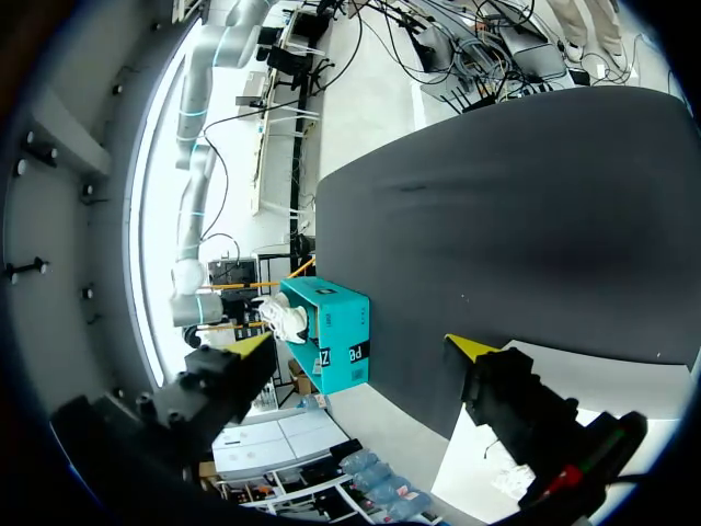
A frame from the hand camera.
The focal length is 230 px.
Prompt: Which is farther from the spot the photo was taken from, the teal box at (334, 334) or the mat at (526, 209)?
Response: The teal box.

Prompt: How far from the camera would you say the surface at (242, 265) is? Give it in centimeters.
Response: 267.0 centimeters.

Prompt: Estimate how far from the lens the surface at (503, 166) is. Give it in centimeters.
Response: 30.0 centimeters.

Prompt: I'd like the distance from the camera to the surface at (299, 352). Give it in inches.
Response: 32.8 inches.

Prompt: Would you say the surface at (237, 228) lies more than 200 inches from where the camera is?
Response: No.

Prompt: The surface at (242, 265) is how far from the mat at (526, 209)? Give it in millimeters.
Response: 2935 millimeters.

